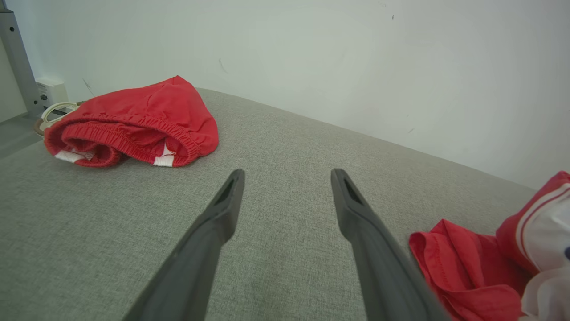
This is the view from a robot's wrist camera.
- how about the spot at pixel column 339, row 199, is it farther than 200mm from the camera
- no
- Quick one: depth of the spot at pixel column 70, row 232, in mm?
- about 161mm
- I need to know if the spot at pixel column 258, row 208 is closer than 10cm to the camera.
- no
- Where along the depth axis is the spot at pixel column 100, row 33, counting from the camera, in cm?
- about 59.4cm
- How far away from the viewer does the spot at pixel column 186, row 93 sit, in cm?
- about 27.3cm
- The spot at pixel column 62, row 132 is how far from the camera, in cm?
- about 18.9cm
